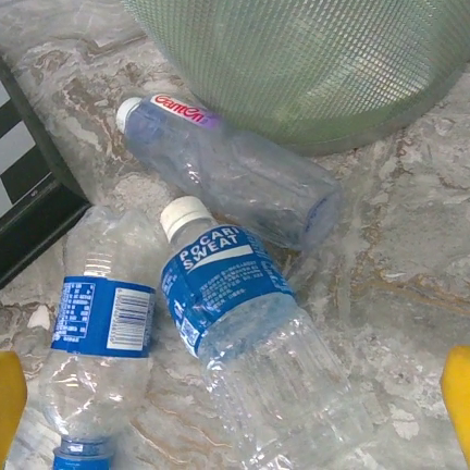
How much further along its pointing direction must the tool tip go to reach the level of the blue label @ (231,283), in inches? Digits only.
4.1

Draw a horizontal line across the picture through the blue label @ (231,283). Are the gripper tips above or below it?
below

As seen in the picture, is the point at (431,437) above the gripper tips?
no

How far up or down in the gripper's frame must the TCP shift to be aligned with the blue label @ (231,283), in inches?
down 2.0

